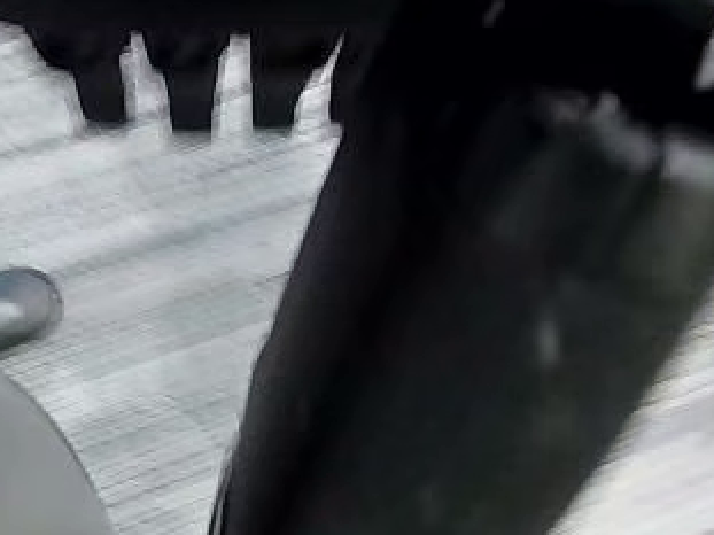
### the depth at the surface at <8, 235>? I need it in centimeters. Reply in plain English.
The surface at <8, 235> appears at a camera distance of 52.8 cm.

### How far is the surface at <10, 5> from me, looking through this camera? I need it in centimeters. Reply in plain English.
The camera is separated from the surface at <10, 5> by 7.0 cm.

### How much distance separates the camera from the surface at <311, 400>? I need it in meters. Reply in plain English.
From the lens, the surface at <311, 400> is about 0.064 m away.

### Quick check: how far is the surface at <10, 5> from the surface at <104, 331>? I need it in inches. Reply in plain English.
A straight line from the surface at <10, 5> to the surface at <104, 331> would be 20.6 in long.

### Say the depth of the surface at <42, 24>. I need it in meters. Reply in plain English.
In this image, the depth of the surface at <42, 24> is roughly 0.075 m.

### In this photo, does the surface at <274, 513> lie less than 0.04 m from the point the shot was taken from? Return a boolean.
false

